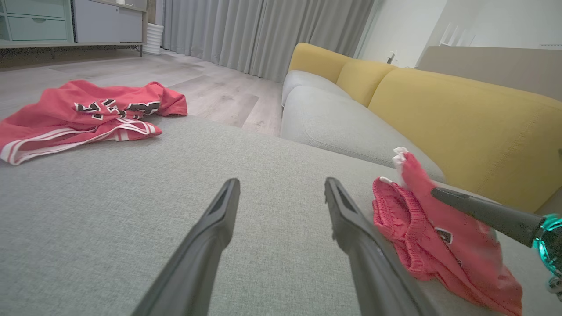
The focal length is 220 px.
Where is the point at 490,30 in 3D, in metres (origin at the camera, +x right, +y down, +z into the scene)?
(1.461, -0.959, 1.408)

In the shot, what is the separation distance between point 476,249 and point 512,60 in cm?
131.8

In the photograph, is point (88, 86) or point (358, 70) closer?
point (88, 86)

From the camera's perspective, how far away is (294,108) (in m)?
1.084

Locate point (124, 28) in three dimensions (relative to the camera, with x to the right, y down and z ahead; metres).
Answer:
(-1.582, -1.397, 2.069)

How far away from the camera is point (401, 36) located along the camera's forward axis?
6.854 ft

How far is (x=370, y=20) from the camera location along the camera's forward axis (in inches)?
121.02

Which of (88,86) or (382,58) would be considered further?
(382,58)

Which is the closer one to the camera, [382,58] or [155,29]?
[382,58]

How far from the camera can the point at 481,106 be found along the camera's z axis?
74.1 centimetres

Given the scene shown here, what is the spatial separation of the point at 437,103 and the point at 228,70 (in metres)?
3.127

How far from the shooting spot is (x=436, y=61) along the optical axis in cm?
149.1

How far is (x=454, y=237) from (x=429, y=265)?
40 millimetres

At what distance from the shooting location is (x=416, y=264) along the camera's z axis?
0.220 m

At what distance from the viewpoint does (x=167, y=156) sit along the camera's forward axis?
30.5 cm

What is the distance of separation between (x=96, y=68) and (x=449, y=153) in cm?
250.3

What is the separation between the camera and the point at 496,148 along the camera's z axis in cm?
65.6

